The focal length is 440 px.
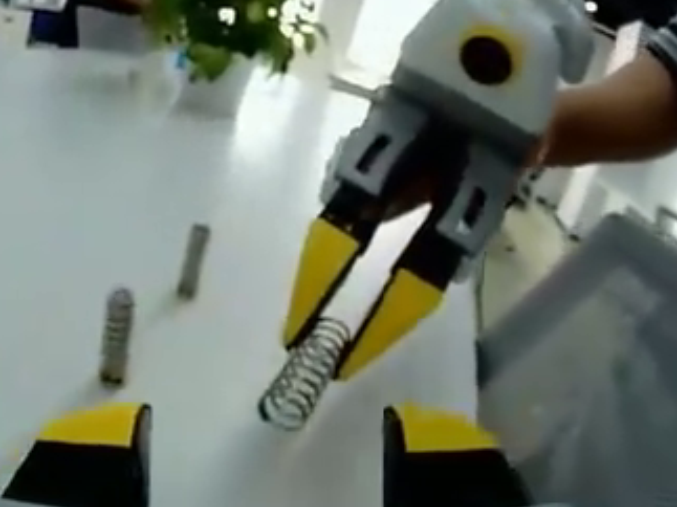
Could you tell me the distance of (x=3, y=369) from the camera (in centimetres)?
17.8

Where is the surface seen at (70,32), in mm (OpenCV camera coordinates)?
(-885, -729, 1146)

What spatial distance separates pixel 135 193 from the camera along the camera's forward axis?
16.01 inches

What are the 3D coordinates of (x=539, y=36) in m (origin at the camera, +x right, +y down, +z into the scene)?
(0.087, -0.086, 0.156)

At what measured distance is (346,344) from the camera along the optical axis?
162 millimetres

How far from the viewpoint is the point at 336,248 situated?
0.167 meters

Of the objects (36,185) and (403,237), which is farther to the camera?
(403,237)

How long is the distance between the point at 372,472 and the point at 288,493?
5.0 centimetres

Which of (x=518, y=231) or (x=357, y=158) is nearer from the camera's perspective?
(x=357, y=158)

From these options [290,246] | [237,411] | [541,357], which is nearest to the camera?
[237,411]

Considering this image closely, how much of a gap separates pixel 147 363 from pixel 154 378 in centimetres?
1.2

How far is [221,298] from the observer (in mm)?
312

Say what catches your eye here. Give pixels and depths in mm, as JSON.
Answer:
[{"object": "potted plant", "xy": [225, 19], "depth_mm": 738}]

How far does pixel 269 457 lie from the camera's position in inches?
8.19

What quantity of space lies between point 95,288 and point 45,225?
9.2cm

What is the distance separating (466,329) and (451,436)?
0.310m

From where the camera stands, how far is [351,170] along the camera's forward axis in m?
0.183

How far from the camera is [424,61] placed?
7.17 inches
